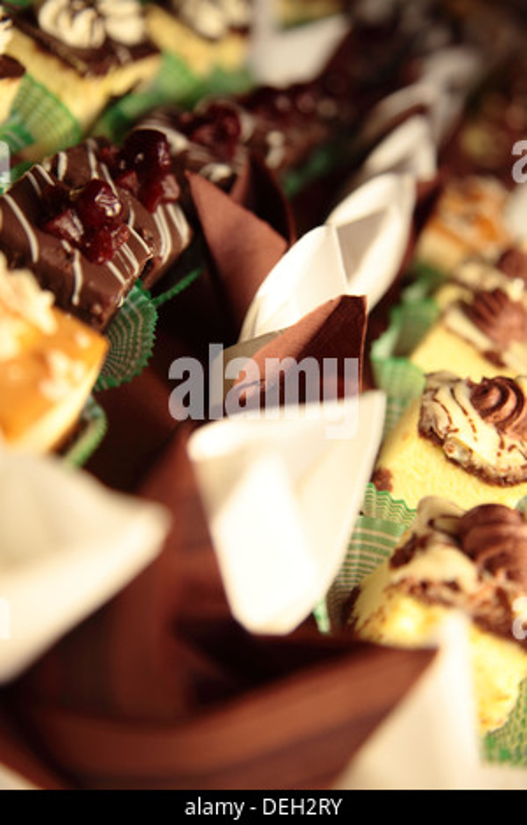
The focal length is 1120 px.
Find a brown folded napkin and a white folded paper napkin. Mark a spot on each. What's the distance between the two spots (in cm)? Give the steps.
Brown folded napkin: at (201, 680), depth ~ 26.6 cm
White folded paper napkin: at (285, 502), depth ~ 26.7 cm
Difference in the image plane ~ 4.6 cm
Depth difference = 26.7 - 26.6 = 0.1 cm
Straight-line distance = sqrt(difference in the image plane**2 + depth difference**2) = sqrt(4.6**2 + 0.1**2) = 4.6 cm
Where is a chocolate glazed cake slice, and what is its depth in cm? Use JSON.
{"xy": [137, 190], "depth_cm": 33.2}
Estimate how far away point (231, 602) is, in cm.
27.4
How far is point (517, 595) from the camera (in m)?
0.290
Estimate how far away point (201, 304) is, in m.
0.351
